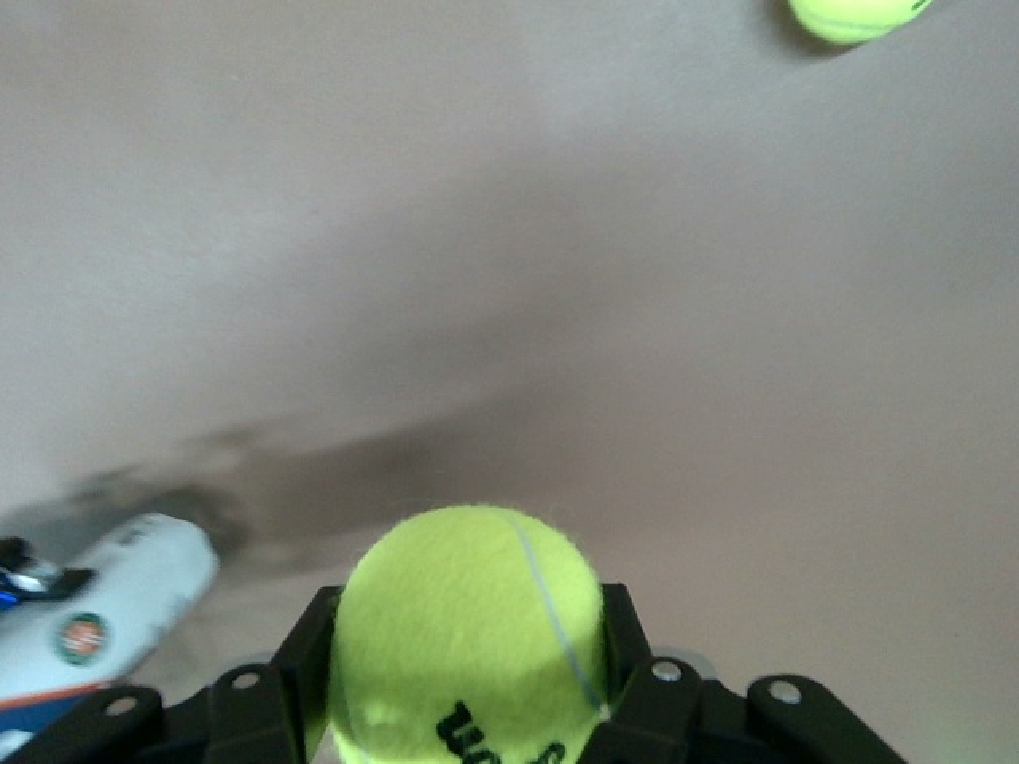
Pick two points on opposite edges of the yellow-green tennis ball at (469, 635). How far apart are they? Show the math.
True size ≈ 5.6 cm
Edge pixels: (335, 635), (601, 635)
Size in the image = 601 − 335 = 266 px
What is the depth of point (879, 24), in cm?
27.3
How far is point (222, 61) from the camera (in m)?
0.37
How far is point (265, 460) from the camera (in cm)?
49.0
